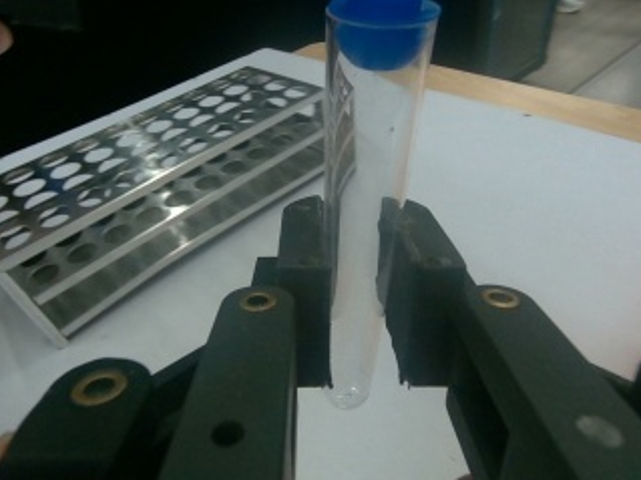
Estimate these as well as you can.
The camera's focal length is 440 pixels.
1. camera distance: the spot at pixel 535,322 less than the spot at pixel 565,272?
yes
2. I'm wondering how far the metal rack near 145,183 is from the spot at pixel 9,418. In m, please.
0.149 m
3. How far is the spot at pixel 97,290 away from the spot at pixel 25,187 (m)?
0.078 m
4. Of the spot at pixel 25,187 and the spot at pixel 398,248, which has the smaller depth?
the spot at pixel 398,248
5. What distance is the spot at pixel 9,418 from the camera at (m)?
0.237 m
6. How far apart are the spot at pixel 565,272 and the spot at pixel 31,262 in real space, point to point (m)?
0.321 m
7. what's the real distance the spot at pixel 398,248 to the spot at pixel 535,322
In m, please.
0.027 m
8. Where along the depth axis is the metal rack near 145,183, counting from the camera (m)?
0.262 m
